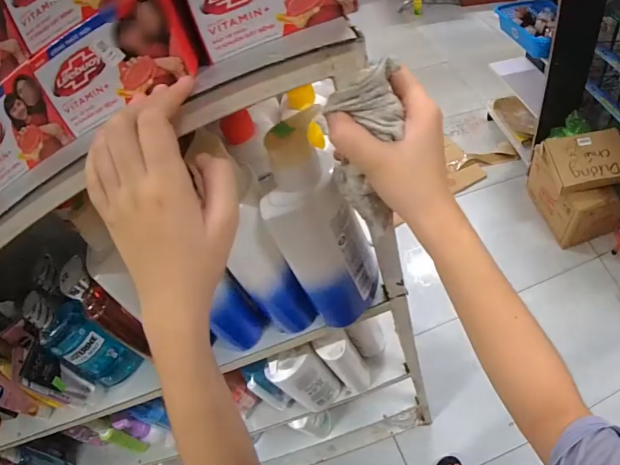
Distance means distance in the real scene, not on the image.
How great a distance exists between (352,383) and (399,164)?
1.695 feet

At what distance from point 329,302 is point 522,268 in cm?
113.2

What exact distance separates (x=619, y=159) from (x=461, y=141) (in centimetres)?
74.1

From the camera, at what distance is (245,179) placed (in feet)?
1.069

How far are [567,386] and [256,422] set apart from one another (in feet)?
1.890

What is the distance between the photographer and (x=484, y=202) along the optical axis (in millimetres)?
1496

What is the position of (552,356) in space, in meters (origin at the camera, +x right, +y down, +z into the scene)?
(0.181, 0.096, 0.262)

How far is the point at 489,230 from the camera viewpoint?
141.8 cm

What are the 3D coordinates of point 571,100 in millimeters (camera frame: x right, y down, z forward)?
(947, -535, 1271)

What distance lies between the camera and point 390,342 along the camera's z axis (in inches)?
27.47

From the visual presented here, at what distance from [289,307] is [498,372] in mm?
217

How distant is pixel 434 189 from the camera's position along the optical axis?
24.3 cm

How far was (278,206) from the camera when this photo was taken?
1.012 ft

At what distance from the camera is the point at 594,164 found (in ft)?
3.758

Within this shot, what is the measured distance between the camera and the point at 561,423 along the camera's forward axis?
0.798ft

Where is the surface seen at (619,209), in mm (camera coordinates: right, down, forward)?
(1119, -107, 1196)

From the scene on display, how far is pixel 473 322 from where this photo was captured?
26.4 centimetres
